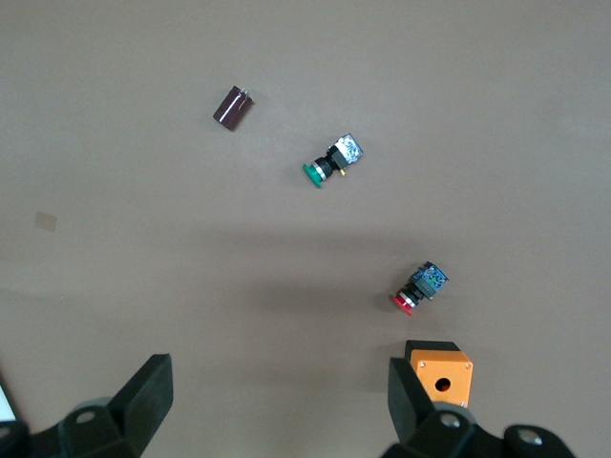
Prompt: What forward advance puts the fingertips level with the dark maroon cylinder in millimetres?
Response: 346 mm.

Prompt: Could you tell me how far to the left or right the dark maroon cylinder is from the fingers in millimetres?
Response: 80 mm left, approximately.

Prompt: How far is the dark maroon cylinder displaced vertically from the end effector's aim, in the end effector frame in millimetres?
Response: Looks like 187 mm up.

